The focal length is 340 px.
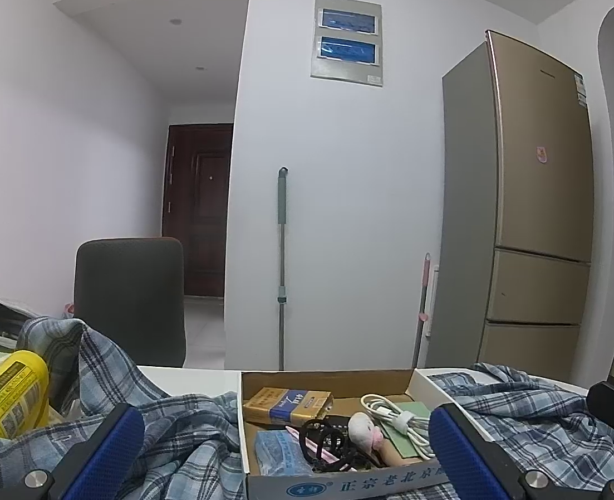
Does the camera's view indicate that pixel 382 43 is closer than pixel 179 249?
No

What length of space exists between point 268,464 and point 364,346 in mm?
1315

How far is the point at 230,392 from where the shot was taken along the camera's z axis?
39.3 cm

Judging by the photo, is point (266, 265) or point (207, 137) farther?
point (207, 137)

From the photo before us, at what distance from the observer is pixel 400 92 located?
1.446 m

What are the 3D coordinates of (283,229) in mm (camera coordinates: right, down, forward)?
(-99, -85, 1436)

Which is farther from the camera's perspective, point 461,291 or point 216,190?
point 216,190

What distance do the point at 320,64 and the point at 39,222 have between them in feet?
5.979

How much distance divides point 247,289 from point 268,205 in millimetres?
370

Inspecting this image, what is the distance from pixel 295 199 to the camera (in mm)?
1451

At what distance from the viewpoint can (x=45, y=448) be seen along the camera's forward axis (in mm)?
138

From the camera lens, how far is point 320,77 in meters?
1.422

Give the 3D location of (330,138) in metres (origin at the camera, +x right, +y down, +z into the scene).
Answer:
(0.107, -0.490, 1.446)

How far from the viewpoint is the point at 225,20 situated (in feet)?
6.735

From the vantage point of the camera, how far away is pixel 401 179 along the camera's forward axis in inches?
58.00

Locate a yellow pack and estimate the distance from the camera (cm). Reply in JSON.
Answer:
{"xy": [1, 396], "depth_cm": 14.5}

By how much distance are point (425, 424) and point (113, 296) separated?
92.4 cm

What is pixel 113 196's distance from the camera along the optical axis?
2.687 metres
